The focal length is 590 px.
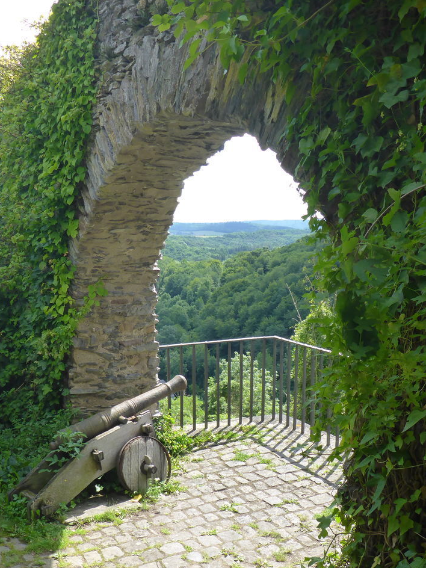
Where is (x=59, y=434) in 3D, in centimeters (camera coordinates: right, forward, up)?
(-122, 457, -119)

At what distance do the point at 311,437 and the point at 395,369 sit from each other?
0.54 meters

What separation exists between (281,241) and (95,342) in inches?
1152

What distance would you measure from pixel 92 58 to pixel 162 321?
2208cm

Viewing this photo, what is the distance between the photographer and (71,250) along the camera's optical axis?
17.5ft

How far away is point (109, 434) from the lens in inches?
188

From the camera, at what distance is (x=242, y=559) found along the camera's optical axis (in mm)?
3789

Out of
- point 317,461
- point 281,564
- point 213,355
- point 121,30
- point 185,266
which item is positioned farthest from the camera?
point 185,266

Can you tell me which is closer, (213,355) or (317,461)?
(317,461)

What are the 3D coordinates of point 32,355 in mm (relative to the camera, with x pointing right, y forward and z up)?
(-1761, 5663, -696)

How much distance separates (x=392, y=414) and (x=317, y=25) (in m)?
1.45

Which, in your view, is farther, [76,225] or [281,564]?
[76,225]

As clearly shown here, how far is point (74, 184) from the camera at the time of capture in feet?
16.7

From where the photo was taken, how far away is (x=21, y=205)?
5.85m

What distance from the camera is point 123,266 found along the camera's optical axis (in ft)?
18.3

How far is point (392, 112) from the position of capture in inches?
81.1

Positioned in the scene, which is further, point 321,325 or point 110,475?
point 110,475

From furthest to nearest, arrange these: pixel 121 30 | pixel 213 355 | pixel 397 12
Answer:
pixel 213 355, pixel 121 30, pixel 397 12

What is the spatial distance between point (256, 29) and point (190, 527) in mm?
3335

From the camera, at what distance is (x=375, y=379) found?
1.96 metres

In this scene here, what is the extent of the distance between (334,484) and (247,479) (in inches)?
29.8

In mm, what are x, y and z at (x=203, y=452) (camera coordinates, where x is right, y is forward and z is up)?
(-99, 5862, -1702)

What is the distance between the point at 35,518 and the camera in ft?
13.9
